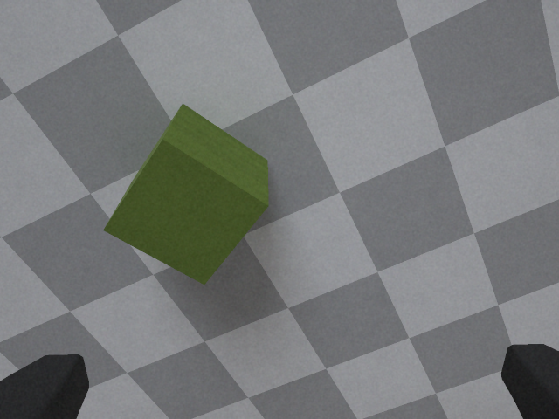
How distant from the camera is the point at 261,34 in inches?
4.03

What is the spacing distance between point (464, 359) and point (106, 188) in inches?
4.76

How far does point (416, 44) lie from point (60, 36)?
7.8cm

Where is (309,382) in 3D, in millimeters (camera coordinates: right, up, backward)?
(10, -57, -154)

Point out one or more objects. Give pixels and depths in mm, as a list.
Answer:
- block [192,197]: 93 mm

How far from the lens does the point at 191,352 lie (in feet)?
0.479

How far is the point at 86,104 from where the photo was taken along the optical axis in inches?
4.27

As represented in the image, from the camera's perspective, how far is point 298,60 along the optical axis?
0.105m

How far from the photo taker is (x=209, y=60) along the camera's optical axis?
105mm

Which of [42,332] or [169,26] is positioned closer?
[169,26]

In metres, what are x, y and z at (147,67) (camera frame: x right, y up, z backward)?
(-0.030, 0.032, -0.105)

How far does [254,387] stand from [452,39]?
11.8cm

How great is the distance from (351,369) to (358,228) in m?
0.053

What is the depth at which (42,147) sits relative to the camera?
113mm

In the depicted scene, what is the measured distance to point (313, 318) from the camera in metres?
0.141

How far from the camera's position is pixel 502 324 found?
144 mm

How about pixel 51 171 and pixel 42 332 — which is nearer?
pixel 51 171
